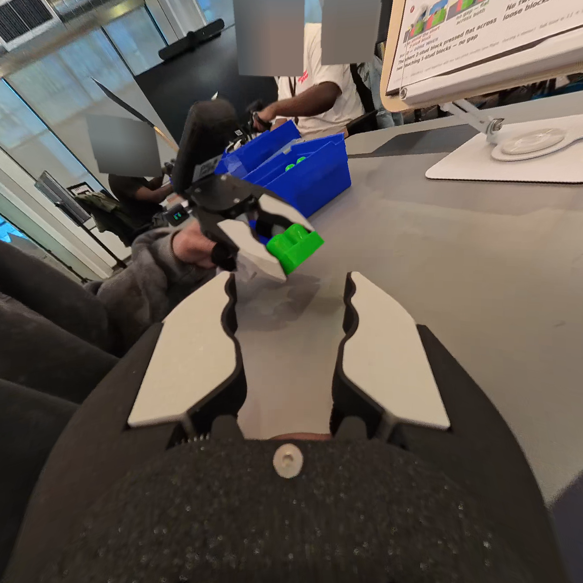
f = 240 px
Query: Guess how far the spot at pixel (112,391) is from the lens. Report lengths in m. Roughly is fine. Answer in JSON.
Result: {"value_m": 0.07}
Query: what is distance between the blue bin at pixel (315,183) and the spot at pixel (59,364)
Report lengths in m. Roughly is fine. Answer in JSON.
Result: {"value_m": 0.47}
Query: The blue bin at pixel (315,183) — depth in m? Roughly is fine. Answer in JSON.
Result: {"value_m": 0.49}
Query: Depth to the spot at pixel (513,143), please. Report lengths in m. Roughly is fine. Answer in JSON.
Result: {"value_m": 0.35}
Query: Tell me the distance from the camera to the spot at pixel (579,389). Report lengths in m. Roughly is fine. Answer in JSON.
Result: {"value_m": 0.15}
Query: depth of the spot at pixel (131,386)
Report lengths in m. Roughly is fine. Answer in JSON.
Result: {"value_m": 0.07}
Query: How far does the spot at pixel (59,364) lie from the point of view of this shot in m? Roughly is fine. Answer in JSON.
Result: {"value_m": 0.23}
